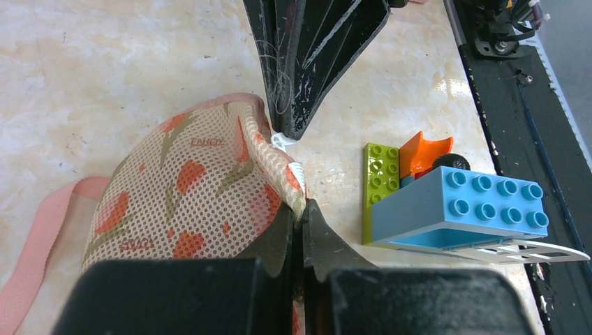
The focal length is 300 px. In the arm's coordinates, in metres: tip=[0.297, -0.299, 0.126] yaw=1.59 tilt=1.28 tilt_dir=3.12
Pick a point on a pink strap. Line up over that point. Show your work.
Pink strap: at (21, 287)
Spot straight below the gripper: (300, 206)
Gap right in the image ≈ -0.178 m
Gap up in the image ≈ -0.037 m
Image right, in the arm's axes = (cos(yaw), sin(yaw)) = (cos(1.59), sin(1.59)) = (-0.019, 1.000)
Image up, in the arm's axes = (-sin(yaw), cos(yaw)) = (-1.000, -0.019)
Move = gap right * image right + gap up * image up = -0.178 * (-0.019, 1.000) + (-0.037) * (-1.000, -0.019) = (0.040, -0.177) m
Goal = tip + move = (0.297, -0.299) + (0.040, -0.177) = (0.337, -0.476) m
Length of the move = sqrt(0.040^2 + (-0.177)^2) = 0.181 m
Lined up before moving (within 0.02 m)? 0.181 >= 0.02, so no
